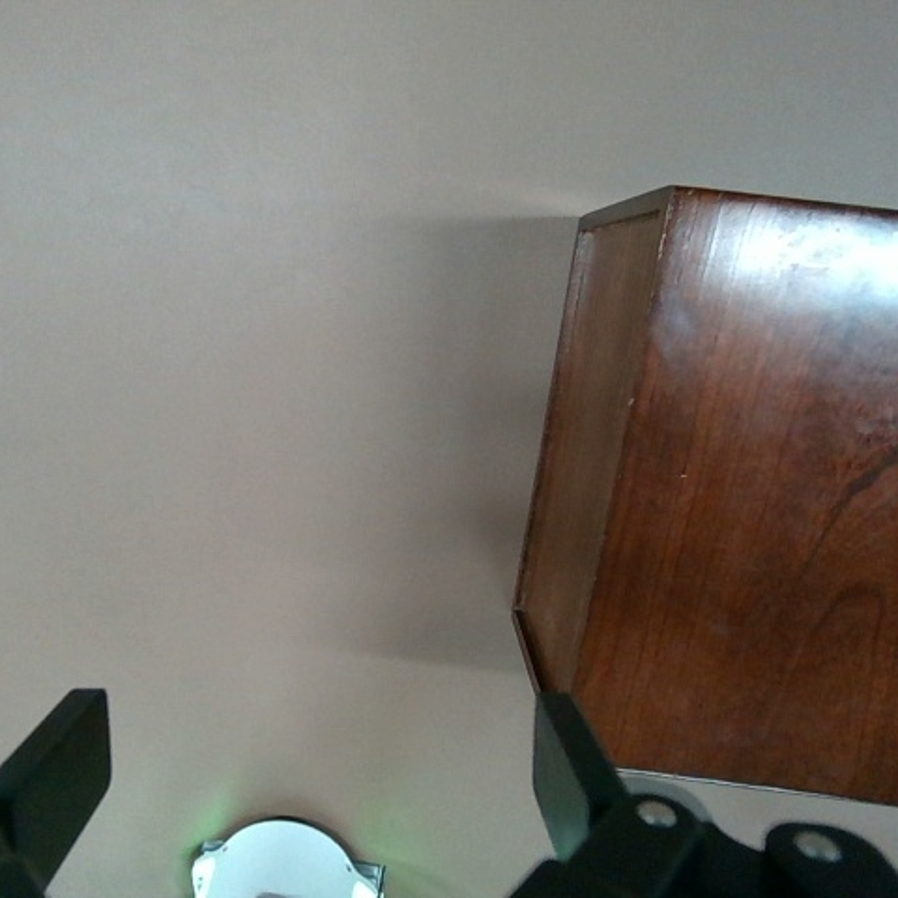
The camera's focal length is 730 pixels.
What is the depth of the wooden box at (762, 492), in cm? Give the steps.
Physical size ≈ 33.9 cm
Edges: (729, 779), (796, 201)
Size in the image = √((796 − 729)² + (779 − 201)²) = 582 px
Distance from the camera = focal length × physical size ÷ size in the image = 730 × 33.9 ÷ 582 = 42.5 cm
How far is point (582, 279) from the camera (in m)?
0.552
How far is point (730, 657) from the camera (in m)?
0.427
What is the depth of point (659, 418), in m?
0.396
